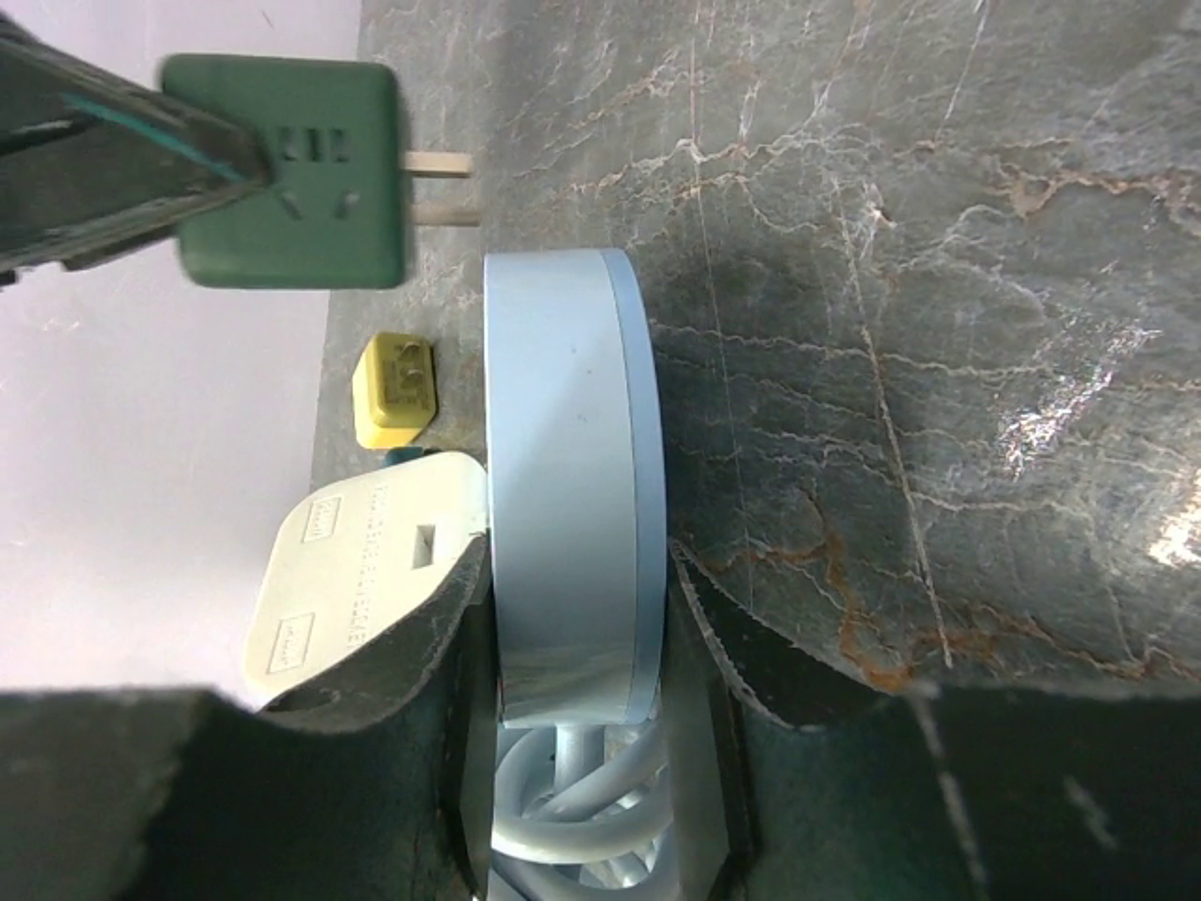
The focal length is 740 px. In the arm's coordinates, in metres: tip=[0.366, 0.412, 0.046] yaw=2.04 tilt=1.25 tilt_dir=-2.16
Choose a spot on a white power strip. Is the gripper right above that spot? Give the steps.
White power strip: at (364, 552)
Spot straight below the gripper: (716, 551)
Offset right in the picture ~ -0.049 m
Offset up in the picture ~ 0.000 m
Picture right, in the arm's axes = (cos(yaw), sin(yaw)) = (cos(2.04), sin(2.04)) = (-0.452, 0.892)
Picture up, in the arm's axes = (-sin(yaw), cos(yaw)) = (-0.892, -0.452)
Move = offset right * picture right + offset up * picture up = -0.049 * (-0.452, 0.892) + 0.000 * (-0.892, -0.452) = (0.022, -0.044) m
New position = tip + move = (0.366, 0.412) + (0.022, -0.044) = (0.388, 0.368) m
Length of the move = sqrt(0.022**2 + (-0.044)**2) = 0.049 m
Lined up (within 0.02 m)? 0.049 >= 0.02, so no
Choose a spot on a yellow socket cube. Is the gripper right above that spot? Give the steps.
Yellow socket cube: at (395, 389)
Spot straight below the gripper: (716, 551)
Offset right in the picture ~ -0.180 m
Offset up in the picture ~ 0.067 m
Picture right, in the arm's axes = (cos(yaw), sin(yaw)) = (cos(2.04), sin(2.04)) = (-0.452, 0.892)
Picture up, in the arm's axes = (-sin(yaw), cos(yaw)) = (-0.892, -0.452)
Move = offset right * picture right + offset up * picture up = -0.180 * (-0.452, 0.892) + 0.067 * (-0.892, -0.452) = (0.022, -0.191) m
New position = tip + move = (0.366, 0.412) + (0.022, -0.191) = (0.388, 0.221) m
Length of the move = sqrt(0.022**2 + (-0.191)**2) = 0.192 m
Lined up (within 0.02 m)? 0.192 >= 0.02, so no
